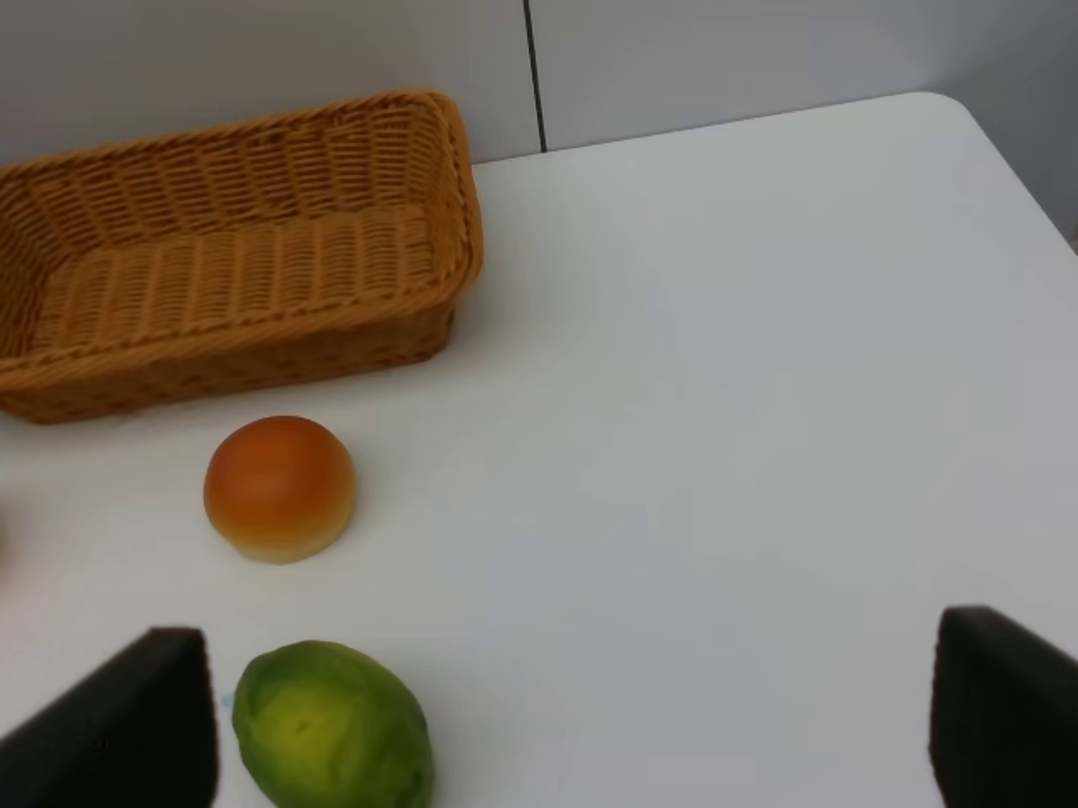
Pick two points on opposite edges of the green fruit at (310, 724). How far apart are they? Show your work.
Physical size ≈ 6.8 cm
Edges: (231, 724), (426, 724)
Apparent size = 426 - 231 = 195 px
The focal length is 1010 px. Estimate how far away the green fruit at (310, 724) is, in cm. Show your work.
Depth = focal length * physical size / apparent size = 1010 * 6.8 / 195 = 35.2 cm
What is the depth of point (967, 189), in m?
0.59
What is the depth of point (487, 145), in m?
0.67
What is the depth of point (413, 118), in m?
0.62
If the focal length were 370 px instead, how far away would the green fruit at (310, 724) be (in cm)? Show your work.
Depth = focal length * physical size / apparent size = 370 * 6.8 / 195 = 12.9 cm
